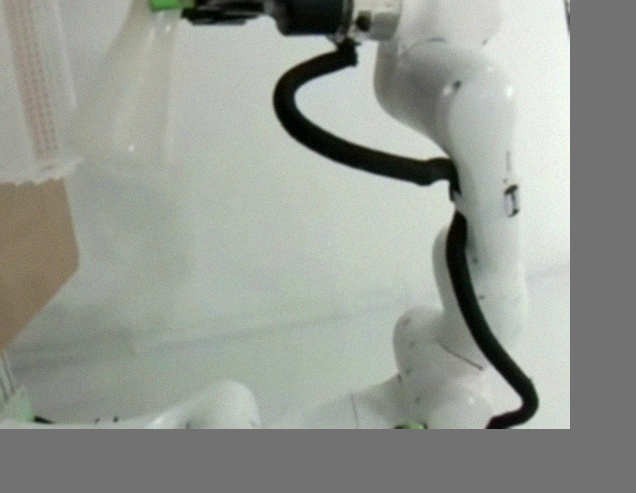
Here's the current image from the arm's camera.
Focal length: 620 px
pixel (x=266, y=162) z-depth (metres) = 1.52
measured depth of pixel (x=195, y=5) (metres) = 0.52
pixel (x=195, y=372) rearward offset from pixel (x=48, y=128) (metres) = 0.94
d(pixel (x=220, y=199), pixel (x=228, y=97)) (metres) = 0.25
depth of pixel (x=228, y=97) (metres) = 1.47
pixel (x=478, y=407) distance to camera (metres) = 0.72
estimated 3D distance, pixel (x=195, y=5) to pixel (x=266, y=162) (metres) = 1.00
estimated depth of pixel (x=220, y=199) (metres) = 1.55
